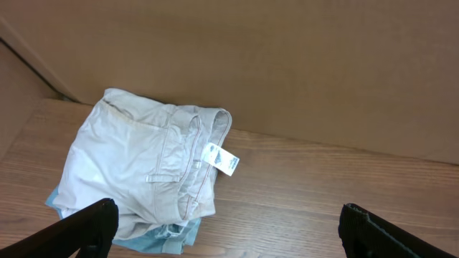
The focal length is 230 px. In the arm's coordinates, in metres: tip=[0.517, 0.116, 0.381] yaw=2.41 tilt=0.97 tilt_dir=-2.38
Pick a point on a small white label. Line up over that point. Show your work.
Small white label: pixel (217, 157)
Spot straight below the gripper: (204, 247)
Error right in the picture ≈ 0.013 m
Error up in the picture ≈ 0.150 m
Picture right, in the arm's axes = (cos(yaw), sin(yaw)) = (cos(2.41), sin(2.41)) = (-0.744, 0.668)
Picture up, in the arm's axes = (-sin(yaw), cos(yaw)) = (-0.668, -0.744)
Move = error right * picture right + error up * picture up = 0.013 * (-0.744, 0.668) + 0.150 * (-0.668, -0.744) = (-0.110, -0.103) m
Target = tip + move = (0.517, 0.116) + (-0.110, -0.103) = (0.407, 0.013) m
Distance to move = sqrt((-0.110)^2 + (-0.103)^2) = 0.151 m
Lined up before moving (within 0.02 m)? 0.151 >= 0.02, so no
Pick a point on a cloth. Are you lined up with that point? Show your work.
Cloth: pixel (134, 165)
Spot straight below the gripper: (204, 247)
Error right in the picture ≈ -0.130 m
Error up in the picture ≈ 0.122 m
Picture right, in the arm's axes = (cos(yaw), sin(yaw)) = (cos(2.41), sin(2.41)) = (-0.744, 0.668)
Picture up, in the arm's axes = (-sin(yaw), cos(yaw)) = (-0.668, -0.744)
Move = error right * picture right + error up * picture up = -0.130 * (-0.744, 0.668) + 0.122 * (-0.668, -0.744) = (0.015, -0.178) m
Target = tip + move = (0.517, 0.116) + (0.015, -0.178) = (0.532, -0.062) m
Distance to move = sqrt(0.015^2 + (-0.178)^2) = 0.179 m
Lined up (within 0.02 m)? 0.179 >= 0.02, so no
